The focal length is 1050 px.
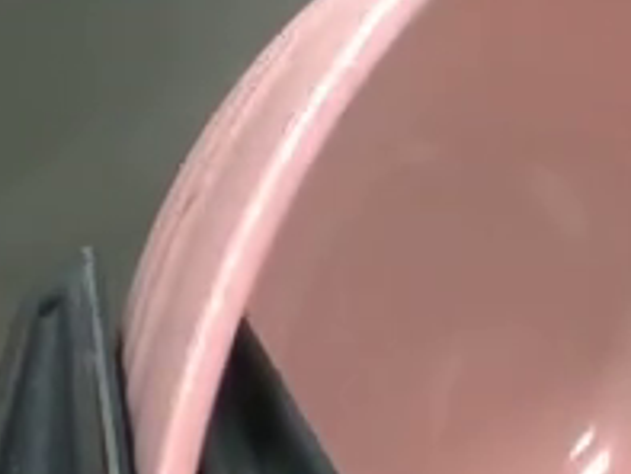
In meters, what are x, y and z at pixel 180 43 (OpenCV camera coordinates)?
(-0.063, -0.089, 0.489)

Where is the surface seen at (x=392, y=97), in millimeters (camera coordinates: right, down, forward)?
(9, -18, 150)

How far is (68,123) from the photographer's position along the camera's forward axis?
0.567 metres

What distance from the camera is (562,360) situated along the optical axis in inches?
7.43

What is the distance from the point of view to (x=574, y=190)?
180 mm

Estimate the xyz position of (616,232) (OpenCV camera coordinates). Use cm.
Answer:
(4.6, 0.0, 18.5)

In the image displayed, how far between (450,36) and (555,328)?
0.060 meters

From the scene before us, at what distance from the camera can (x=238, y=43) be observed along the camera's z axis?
1.507ft

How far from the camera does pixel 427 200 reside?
0.545ft

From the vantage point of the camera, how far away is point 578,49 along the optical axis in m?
0.166

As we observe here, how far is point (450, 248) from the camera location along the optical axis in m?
0.172

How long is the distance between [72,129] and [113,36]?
6.6 cm

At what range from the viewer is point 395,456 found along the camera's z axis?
6.71 inches

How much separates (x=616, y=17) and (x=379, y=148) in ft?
0.126

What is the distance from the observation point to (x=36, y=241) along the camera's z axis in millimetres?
625
